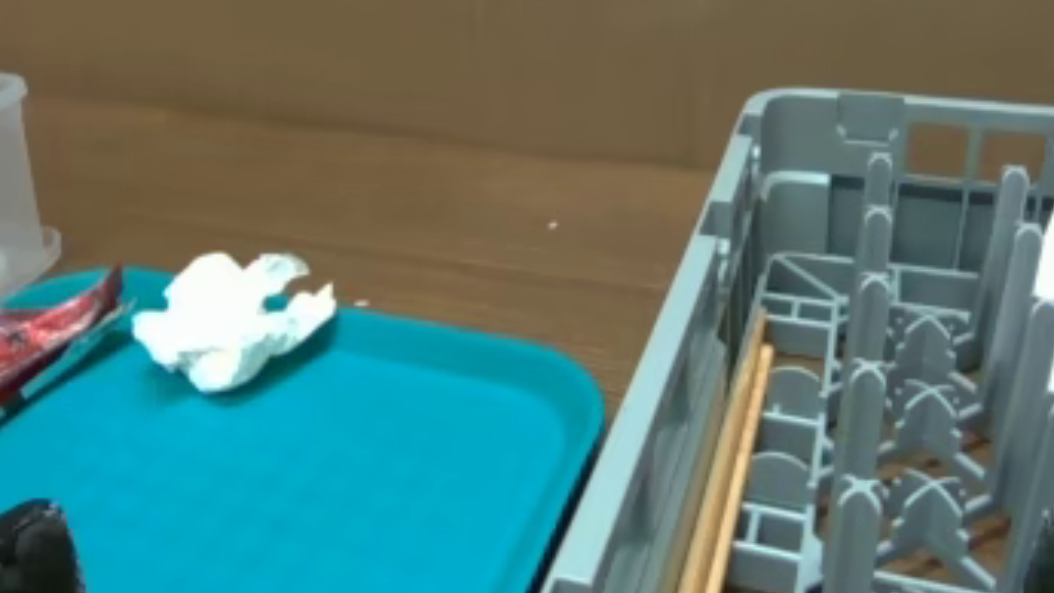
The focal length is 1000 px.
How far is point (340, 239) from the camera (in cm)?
56.4
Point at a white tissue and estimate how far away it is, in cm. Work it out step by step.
Location: (212, 337)
Endpoints: (166, 369), (298, 260)
Apparent size = sqrt((298 - 166)^2 + (369 - 260)^2) = 171 px
Physical size: about 7.1 cm
Distance from the camera = focal length * physical size / apparent size = 1000 * 7.1 / 171 = 41.5 cm
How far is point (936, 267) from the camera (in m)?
0.47
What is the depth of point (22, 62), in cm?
82.6
